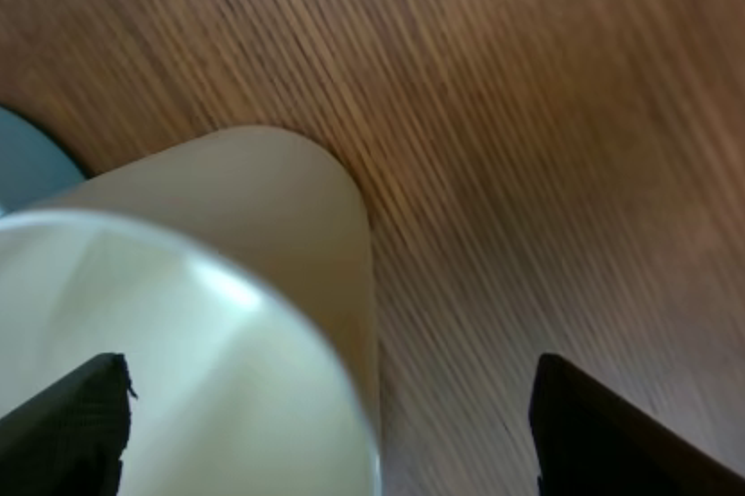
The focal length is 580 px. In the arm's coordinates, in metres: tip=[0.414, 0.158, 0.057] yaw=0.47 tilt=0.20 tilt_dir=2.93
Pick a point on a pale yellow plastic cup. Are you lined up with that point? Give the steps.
Pale yellow plastic cup: pixel (24, 292)
Spot straight below the gripper: (370, 219)
Gap right in the image: about -0.062 m
Gap up in the image: about 0.004 m
Image right, in the arm's axes = (cos(yaw), sin(yaw)) = (cos(0.47), sin(0.47)) = (0.892, 0.453)
Image up, in the arm's axes = (-sin(yaw), cos(yaw)) = (-0.453, 0.892)
Move = gap right * image right + gap up * image up = -0.062 * (0.892, 0.453) + 0.004 * (-0.453, 0.892) = (-0.057, -0.025) m
Goal = tip + move = (0.414, 0.158) + (-0.057, -0.025) = (0.357, 0.133) m
Length of the move = sqrt((-0.057)^2 + (-0.025)^2) = 0.062 m
Lined up (within 0.02 m)? 0.062 >= 0.02, so no
